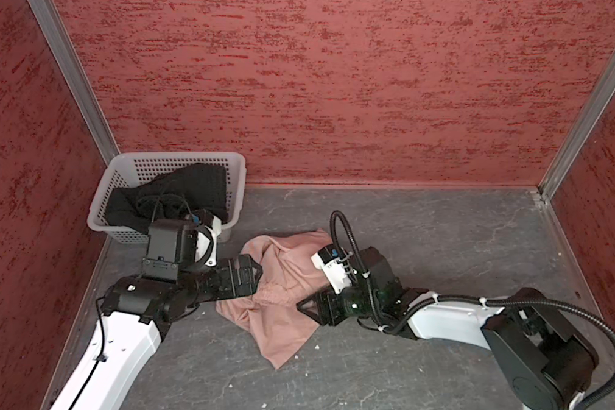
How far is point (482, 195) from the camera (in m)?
1.232
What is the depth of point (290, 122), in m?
1.100
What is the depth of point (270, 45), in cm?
94.0
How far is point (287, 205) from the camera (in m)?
1.206
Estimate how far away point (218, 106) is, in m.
1.069
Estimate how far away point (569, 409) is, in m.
0.542
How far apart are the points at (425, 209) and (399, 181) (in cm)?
12.7
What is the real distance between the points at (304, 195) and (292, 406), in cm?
57.1
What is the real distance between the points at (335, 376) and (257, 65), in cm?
68.8
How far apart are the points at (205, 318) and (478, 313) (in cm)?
62.7
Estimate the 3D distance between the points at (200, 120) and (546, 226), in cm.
95.5
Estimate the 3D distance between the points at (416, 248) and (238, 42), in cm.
63.5
